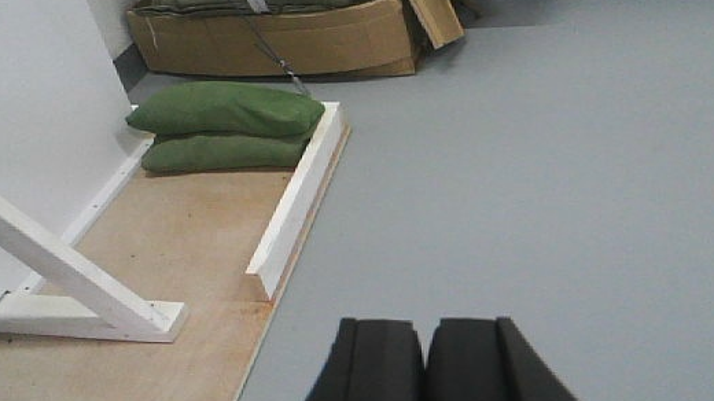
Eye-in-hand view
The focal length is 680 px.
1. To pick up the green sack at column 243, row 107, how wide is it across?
0.4 ft
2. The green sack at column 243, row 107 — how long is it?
1.5 ft
